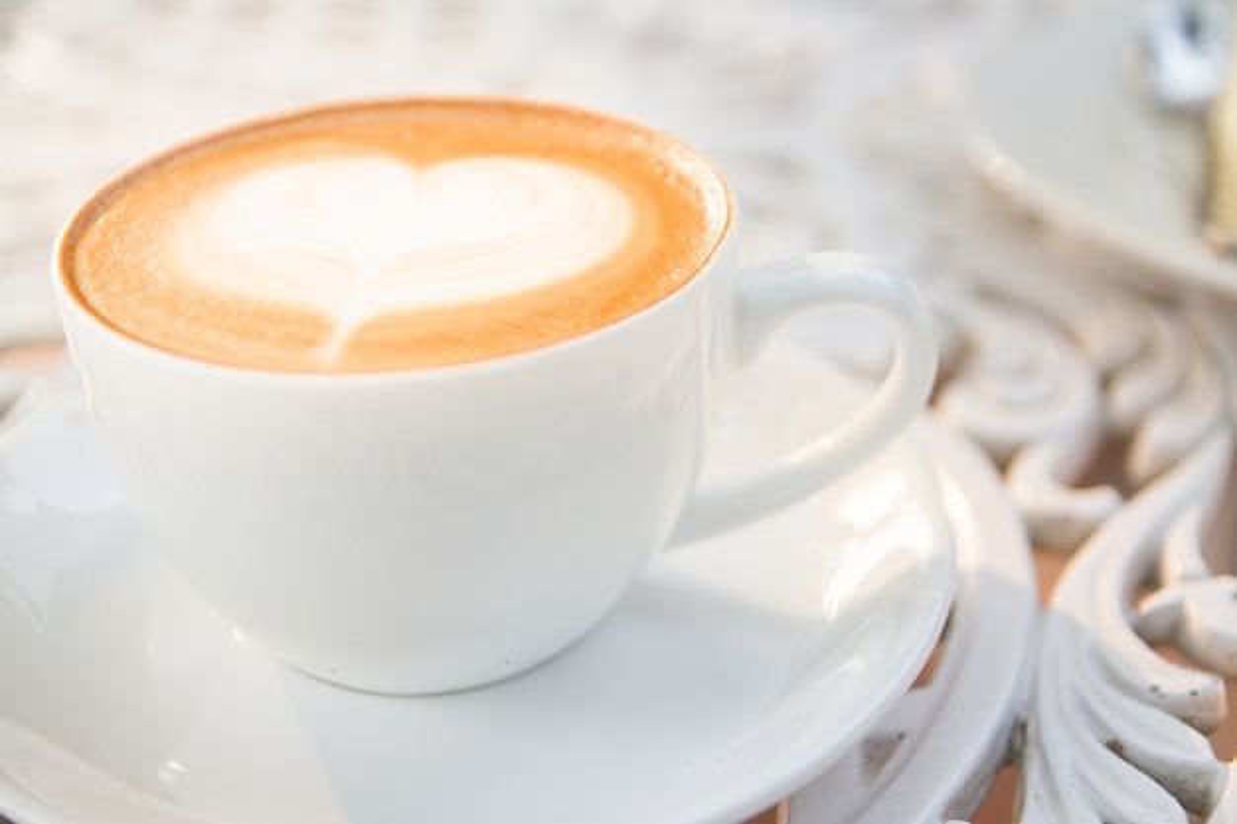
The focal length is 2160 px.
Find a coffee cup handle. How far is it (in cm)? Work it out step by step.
Position in the image: (862, 425)
Edges: (700, 538), (882, 269)
Size in the image = sqrt((882 - 700)**2 + (538 - 269)**2) = 325 px
Real size ~ 4.8 cm
Depth = focal length * real size / size in the image = 2160 * 4.8 / 325 = 31.9 cm
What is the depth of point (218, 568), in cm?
30.3
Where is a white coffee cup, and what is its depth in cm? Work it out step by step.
Position in the image: (469, 469)
Edges: (149, 522), (925, 392)
Size in the image = sqrt((925 - 149)**2 + (522 - 392)**2) = 787 px
Real size ~ 10.8 cm
Depth = focal length * real size / size in the image = 2160 * 10.8 / 787 = 29.6 cm
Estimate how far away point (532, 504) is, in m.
0.29
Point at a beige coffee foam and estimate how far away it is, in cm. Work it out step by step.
Position in the image: (394, 338)
Edges: (68, 267), (726, 208)
Size in the image = sqrt((726 - 68)**2 + (267 - 208)**2) = 661 px
Real size ~ 9.6 cm
Depth = focal length * real size / size in the image = 2160 * 9.6 / 661 = 31.4 cm
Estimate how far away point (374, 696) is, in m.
0.31
